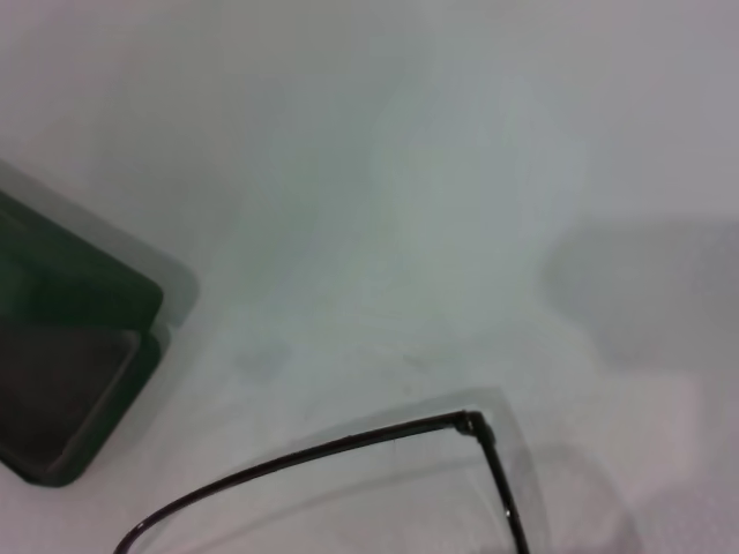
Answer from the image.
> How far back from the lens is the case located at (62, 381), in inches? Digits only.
10.8
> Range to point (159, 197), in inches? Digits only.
12.5
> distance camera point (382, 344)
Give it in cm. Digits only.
27.5
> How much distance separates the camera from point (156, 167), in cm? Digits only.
32.4
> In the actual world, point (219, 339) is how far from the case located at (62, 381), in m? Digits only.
0.061
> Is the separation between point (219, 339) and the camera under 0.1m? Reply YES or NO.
NO
